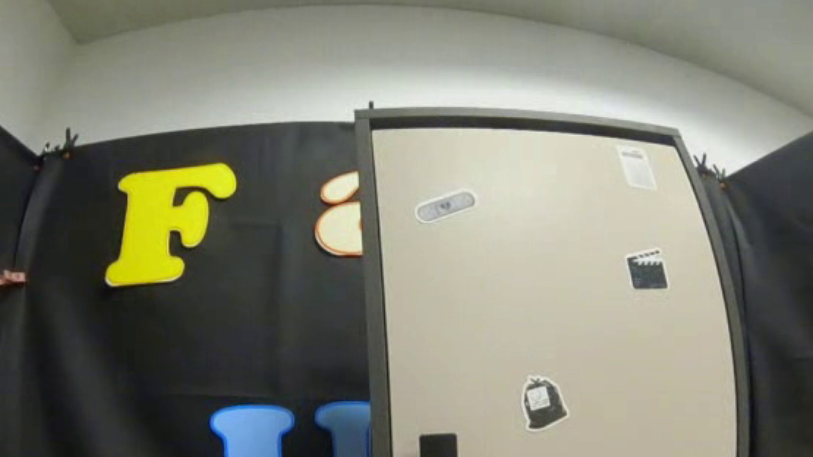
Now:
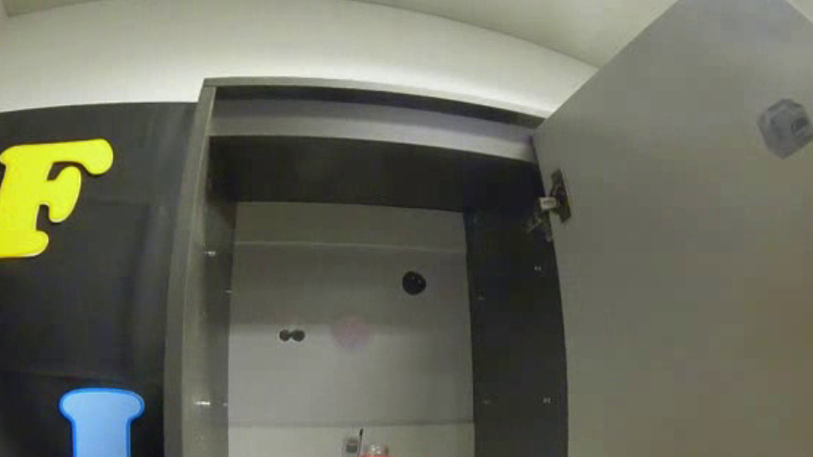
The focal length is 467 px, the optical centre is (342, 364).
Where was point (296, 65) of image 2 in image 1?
[396, 77]
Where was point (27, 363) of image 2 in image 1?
[174, 385]
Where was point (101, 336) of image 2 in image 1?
[247, 355]
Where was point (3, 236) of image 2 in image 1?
[136, 263]
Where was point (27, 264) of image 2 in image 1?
[165, 289]
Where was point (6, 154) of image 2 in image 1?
[125, 182]
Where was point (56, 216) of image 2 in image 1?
[189, 241]
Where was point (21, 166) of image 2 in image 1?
[142, 193]
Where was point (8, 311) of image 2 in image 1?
[149, 335]
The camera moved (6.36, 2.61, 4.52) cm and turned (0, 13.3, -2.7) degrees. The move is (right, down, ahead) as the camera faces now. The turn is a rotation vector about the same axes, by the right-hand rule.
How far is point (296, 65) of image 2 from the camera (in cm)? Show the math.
Same point in image 1: (396, 77)
Lens distortion: too large to triangulate
Estimated depth: about 98.7 cm
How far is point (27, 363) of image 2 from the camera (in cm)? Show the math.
Same point in image 1: (174, 385)
Lens distortion: too large to triangulate
Estimated depth: about 72.0 cm
